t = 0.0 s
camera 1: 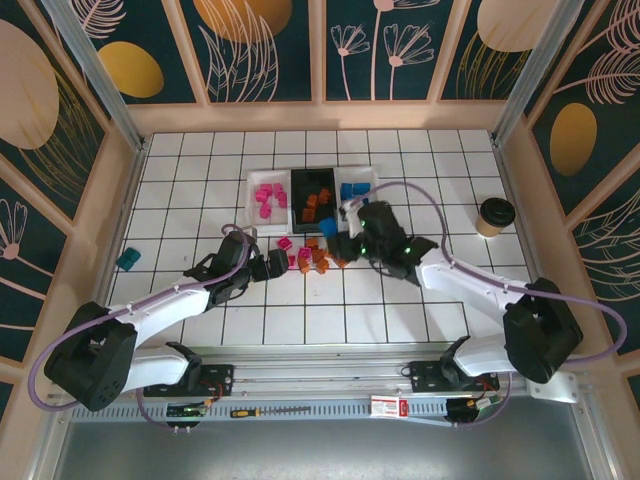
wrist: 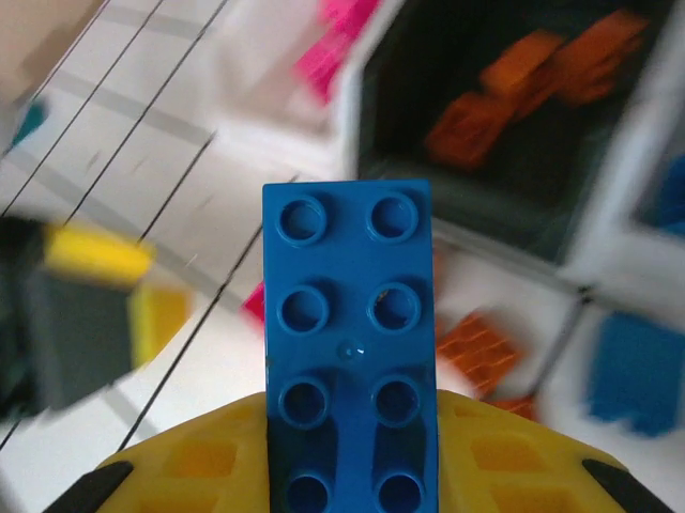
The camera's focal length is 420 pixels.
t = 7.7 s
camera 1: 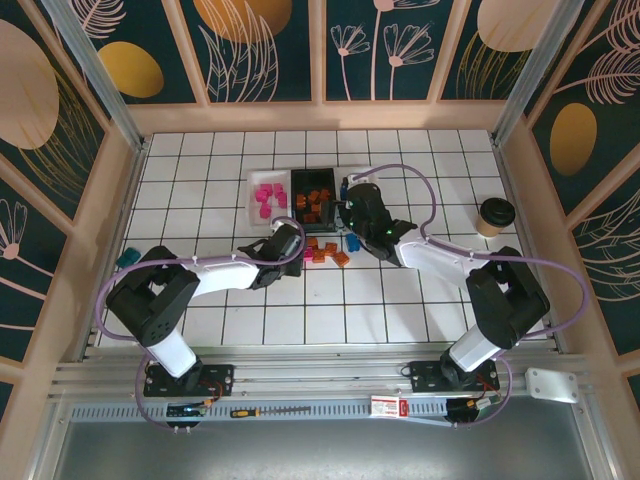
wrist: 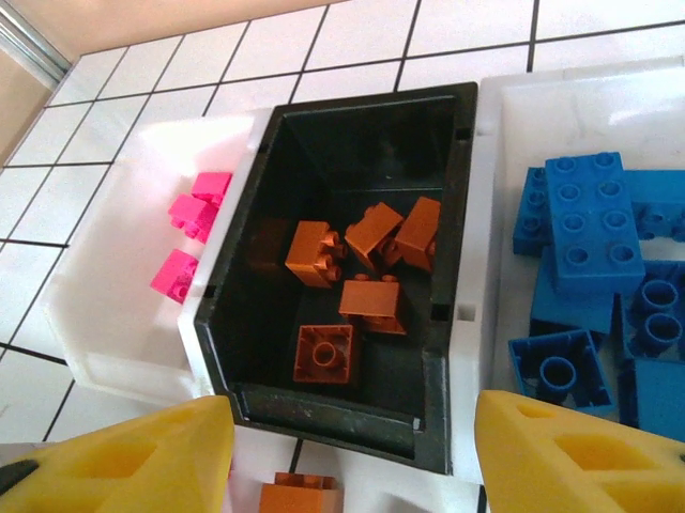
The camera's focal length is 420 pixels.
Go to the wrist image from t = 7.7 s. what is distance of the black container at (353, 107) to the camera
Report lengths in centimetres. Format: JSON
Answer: {"estimate_cm": 23.4}
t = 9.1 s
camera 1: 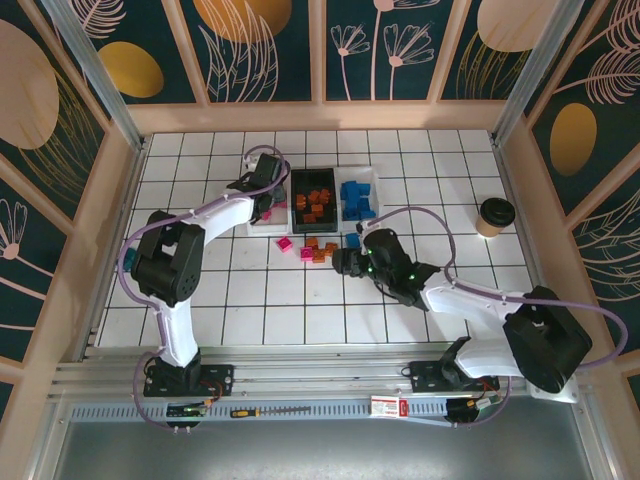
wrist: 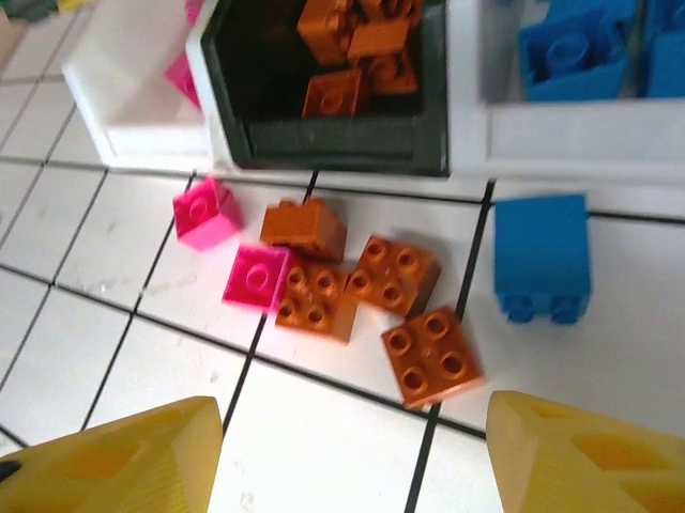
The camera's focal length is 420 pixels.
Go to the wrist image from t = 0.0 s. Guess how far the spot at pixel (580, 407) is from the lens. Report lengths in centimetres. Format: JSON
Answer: {"estimate_cm": 19.3}
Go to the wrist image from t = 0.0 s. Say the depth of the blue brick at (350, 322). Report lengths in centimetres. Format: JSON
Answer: {"estimate_cm": 7.9}
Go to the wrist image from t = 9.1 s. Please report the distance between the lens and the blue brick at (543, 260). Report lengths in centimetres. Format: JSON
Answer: {"estimate_cm": 14.9}
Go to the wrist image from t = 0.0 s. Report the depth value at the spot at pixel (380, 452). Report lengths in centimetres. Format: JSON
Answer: {"estimate_cm": 7.7}
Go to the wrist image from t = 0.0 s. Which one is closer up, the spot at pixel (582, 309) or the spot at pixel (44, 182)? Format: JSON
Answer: {"estimate": "spot at pixel (582, 309)"}
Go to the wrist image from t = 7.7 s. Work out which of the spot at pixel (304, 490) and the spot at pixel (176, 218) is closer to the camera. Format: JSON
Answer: {"estimate": "spot at pixel (304, 490)"}
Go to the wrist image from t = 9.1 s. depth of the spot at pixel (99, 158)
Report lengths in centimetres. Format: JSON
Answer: {"estimate_cm": 35.4}
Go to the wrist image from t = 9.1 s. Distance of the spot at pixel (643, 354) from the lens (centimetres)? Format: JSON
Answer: {"estimate_cm": 15.3}
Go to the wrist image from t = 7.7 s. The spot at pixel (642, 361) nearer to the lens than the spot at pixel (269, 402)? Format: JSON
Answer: {"estimate": true}
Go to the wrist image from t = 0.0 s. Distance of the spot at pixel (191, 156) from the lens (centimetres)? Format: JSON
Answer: {"estimate_cm": 35.5}
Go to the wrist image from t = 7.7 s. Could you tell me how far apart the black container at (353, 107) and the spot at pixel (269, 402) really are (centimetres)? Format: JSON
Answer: {"estimate_cm": 16.3}
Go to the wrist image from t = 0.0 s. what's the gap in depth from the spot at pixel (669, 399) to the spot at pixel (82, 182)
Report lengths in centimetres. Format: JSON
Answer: {"estimate_cm": 24.1}
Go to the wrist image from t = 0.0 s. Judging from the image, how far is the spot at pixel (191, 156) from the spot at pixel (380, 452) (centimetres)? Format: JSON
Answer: {"estimate_cm": 33.2}
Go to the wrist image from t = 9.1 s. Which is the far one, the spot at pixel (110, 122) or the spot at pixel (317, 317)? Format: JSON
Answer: {"estimate": "spot at pixel (110, 122)"}
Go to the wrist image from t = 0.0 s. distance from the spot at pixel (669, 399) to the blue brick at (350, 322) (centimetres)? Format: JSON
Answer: {"estimate_cm": 15.1}
